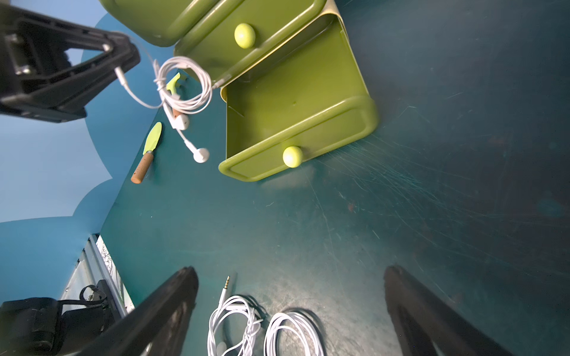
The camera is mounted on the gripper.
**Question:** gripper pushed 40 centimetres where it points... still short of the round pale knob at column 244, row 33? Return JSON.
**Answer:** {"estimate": false}

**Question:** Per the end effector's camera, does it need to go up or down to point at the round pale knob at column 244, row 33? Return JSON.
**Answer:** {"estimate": "up"}

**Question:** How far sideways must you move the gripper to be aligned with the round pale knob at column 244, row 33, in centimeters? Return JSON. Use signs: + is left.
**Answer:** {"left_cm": 4.7}

